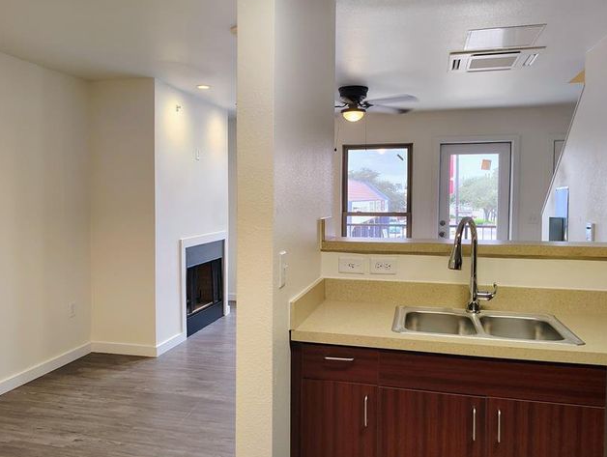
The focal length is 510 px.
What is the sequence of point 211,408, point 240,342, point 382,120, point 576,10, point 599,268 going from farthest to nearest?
point 382,120 → point 211,408 → point 576,10 → point 599,268 → point 240,342

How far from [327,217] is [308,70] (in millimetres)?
734

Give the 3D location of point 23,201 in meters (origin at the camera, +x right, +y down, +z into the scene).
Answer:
(-2.07, -0.20, 3.67)

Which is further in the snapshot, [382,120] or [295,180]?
[382,120]

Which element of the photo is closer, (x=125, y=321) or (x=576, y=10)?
(x=576, y=10)

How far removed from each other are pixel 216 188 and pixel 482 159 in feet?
11.2

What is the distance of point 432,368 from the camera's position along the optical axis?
1876mm

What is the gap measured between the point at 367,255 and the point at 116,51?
2320 mm

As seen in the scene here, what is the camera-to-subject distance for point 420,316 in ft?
7.64

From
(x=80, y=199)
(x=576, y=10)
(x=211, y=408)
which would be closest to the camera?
(x=576, y=10)

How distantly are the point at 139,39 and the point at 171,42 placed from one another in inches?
8.0

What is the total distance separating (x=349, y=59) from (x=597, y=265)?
2.36m

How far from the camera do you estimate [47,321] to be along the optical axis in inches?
157

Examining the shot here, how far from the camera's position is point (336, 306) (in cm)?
234

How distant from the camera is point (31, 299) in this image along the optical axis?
3795mm

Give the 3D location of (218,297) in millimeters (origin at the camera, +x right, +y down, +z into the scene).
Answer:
(-986, 796, 5923)

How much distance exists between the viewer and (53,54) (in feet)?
11.4

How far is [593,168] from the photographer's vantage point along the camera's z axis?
3377 mm

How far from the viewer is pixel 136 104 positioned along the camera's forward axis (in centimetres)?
431

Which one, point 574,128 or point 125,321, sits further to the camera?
point 125,321

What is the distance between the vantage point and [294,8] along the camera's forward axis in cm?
192

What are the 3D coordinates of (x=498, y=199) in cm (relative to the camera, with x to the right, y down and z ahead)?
(244, -37, 658)

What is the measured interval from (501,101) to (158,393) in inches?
188
